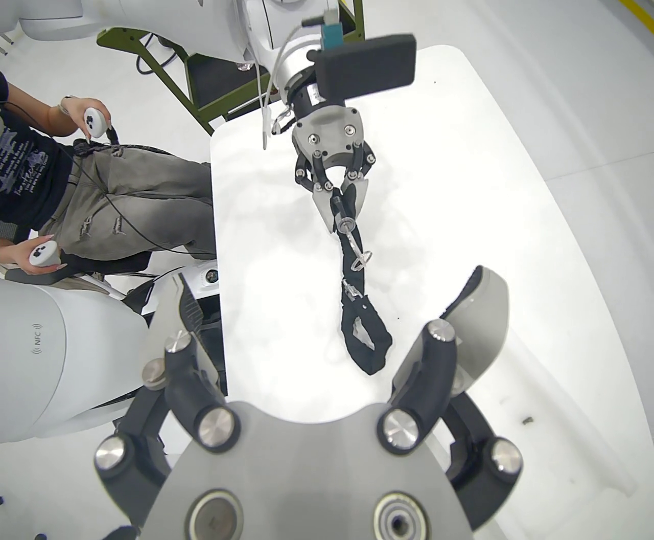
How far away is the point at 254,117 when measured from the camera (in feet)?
1.88

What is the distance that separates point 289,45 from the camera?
24.0cm

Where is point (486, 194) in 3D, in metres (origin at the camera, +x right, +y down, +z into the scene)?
(0.287, -0.113, 0.395)

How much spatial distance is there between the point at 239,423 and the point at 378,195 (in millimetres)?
439

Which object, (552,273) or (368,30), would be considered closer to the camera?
(552,273)

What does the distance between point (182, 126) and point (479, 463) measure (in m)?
2.06

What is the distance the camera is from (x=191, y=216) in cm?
73.5

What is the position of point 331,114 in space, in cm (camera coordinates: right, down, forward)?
(1.6, -15.4, 25.1)

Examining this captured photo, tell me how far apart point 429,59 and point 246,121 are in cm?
43.5

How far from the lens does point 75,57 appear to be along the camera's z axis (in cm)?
238.0

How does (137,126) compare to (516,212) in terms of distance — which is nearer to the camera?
(516,212)

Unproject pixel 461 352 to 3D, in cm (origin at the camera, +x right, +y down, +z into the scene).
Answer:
(4.8, 3.0, 7.8)

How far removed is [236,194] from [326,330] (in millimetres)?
342

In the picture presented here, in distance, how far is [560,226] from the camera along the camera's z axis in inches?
13.94

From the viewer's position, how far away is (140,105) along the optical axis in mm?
1792

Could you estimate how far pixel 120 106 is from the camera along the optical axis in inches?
72.78

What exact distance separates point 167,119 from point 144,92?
49.1 centimetres

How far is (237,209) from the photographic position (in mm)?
517

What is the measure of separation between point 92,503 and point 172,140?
6.850ft

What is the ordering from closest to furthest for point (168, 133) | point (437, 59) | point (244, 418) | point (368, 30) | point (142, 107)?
point (244, 418) < point (437, 59) < point (368, 30) < point (168, 133) < point (142, 107)

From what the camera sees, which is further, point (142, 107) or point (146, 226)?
point (142, 107)

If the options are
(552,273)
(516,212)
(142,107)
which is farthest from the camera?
(142,107)

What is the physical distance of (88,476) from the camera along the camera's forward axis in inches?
43.43
